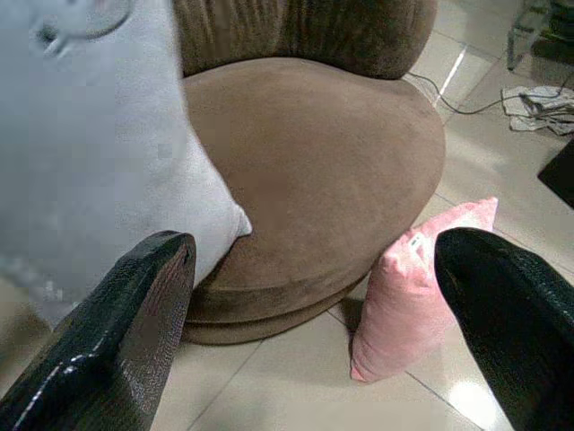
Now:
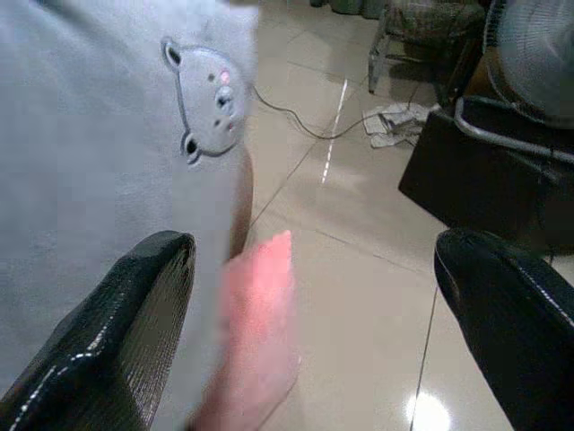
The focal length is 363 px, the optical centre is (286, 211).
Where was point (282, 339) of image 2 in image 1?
hidden
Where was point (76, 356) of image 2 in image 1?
on the gripper
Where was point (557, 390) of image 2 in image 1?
on the gripper
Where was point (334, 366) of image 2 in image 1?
hidden
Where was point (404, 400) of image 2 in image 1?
hidden
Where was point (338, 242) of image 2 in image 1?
hidden
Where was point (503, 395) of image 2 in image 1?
on the gripper
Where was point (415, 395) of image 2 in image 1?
hidden
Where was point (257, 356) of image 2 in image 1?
hidden
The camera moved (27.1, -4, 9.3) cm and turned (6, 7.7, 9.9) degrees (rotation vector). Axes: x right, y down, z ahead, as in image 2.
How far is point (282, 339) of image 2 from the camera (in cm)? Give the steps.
Match in image 1: hidden, so can't triangulate
Depth: about 59.3 cm
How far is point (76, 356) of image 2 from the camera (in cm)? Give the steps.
Match in image 1: it moves with the camera, so can't triangulate
Depth: about 5.5 cm
